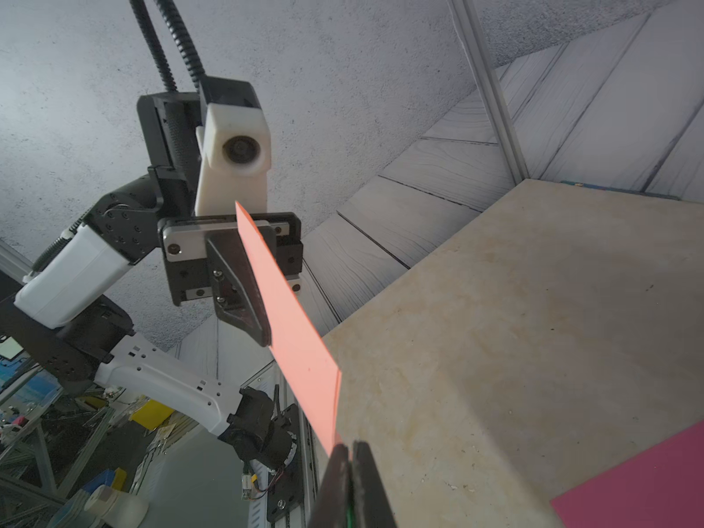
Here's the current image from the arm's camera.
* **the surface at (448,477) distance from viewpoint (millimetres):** 357
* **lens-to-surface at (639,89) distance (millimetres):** 445
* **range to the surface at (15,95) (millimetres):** 510
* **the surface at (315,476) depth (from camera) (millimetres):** 468
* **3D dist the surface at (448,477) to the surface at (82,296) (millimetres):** 473
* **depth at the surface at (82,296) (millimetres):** 330
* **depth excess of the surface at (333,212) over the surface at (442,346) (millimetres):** 193
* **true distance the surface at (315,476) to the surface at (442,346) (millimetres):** 290
